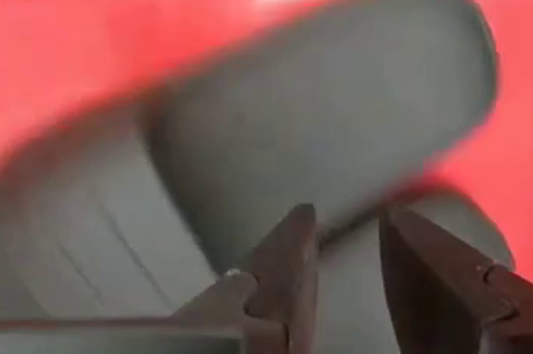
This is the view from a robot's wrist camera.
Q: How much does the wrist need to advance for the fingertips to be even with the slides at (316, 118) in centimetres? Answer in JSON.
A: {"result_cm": 8.2}
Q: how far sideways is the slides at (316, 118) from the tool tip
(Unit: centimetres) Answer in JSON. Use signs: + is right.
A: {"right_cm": -0.5}
